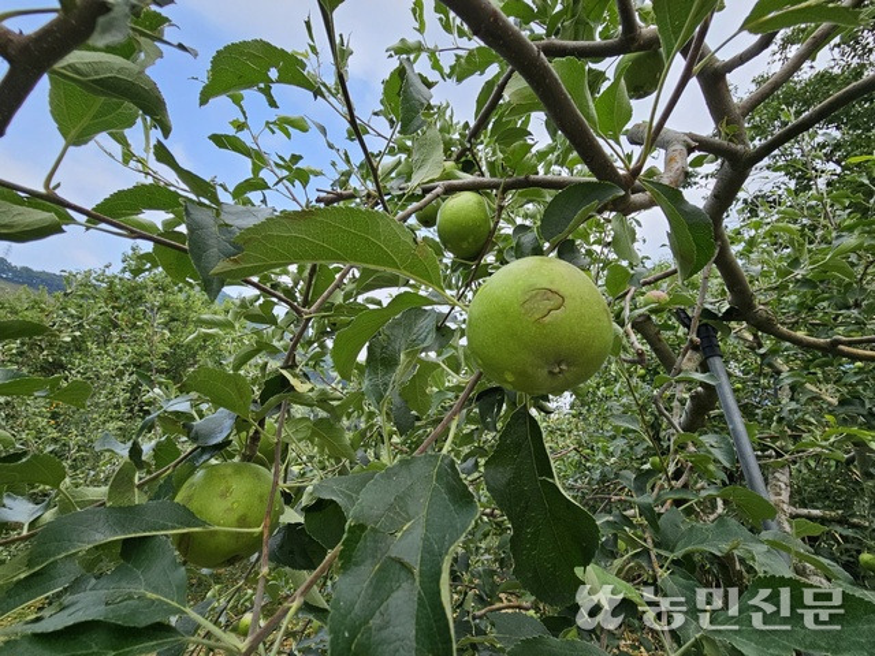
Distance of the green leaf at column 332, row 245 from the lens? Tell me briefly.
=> Depth: 10 in.
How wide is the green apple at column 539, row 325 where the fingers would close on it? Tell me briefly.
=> 2 in
